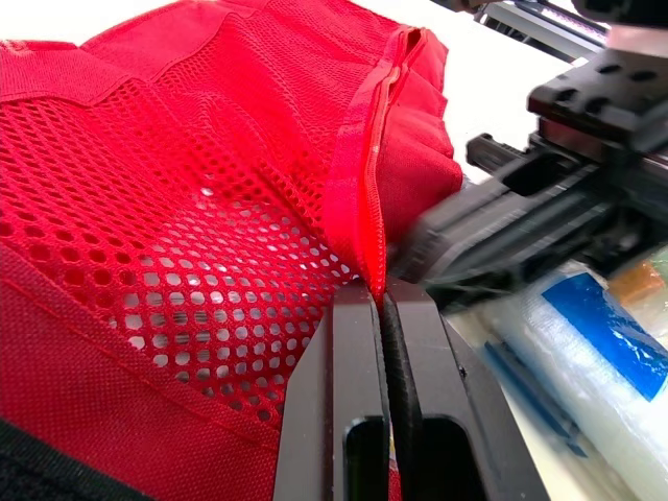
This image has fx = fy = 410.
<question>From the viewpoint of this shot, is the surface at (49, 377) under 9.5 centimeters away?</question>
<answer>yep</answer>
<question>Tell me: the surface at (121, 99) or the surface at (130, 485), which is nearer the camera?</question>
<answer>surface at (130, 485)</answer>
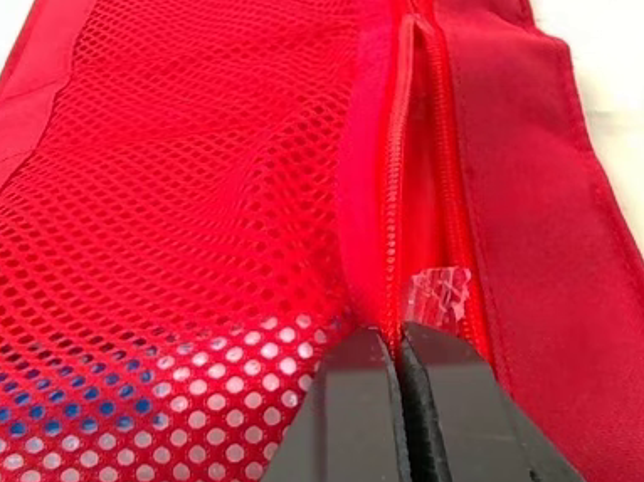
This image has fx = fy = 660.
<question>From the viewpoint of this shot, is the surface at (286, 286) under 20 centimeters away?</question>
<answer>yep</answer>
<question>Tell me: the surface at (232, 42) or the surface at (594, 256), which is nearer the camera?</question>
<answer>surface at (594, 256)</answer>
